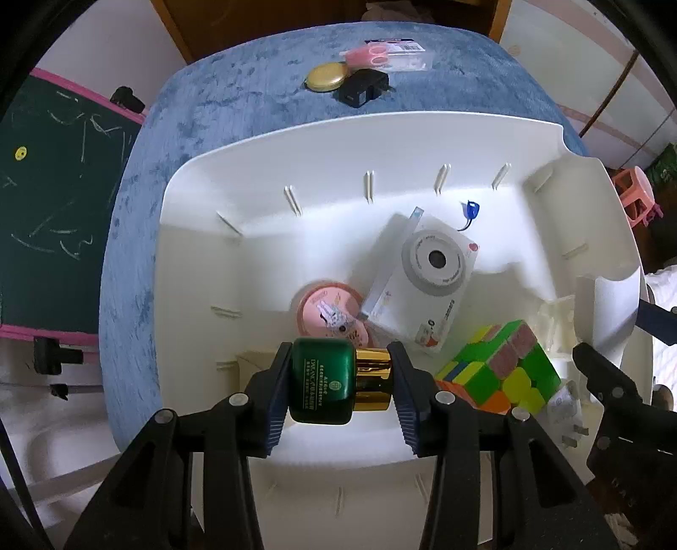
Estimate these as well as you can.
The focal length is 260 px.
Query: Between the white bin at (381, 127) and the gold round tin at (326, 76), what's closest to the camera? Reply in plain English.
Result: The white bin, I think.
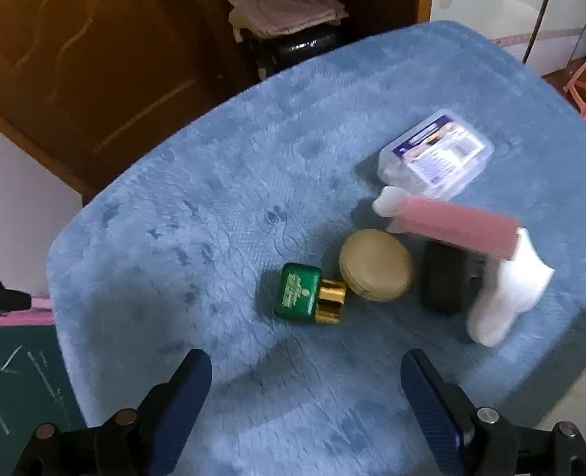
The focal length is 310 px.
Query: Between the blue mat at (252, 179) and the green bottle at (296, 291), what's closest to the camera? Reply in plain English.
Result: The green bottle, I think.
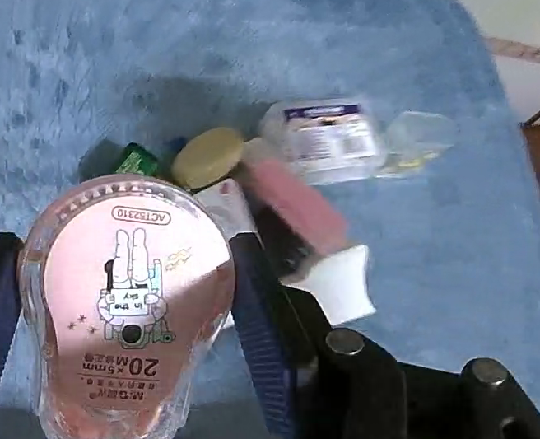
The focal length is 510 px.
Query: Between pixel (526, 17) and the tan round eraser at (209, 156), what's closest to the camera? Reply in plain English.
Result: The tan round eraser at (209, 156), I think.
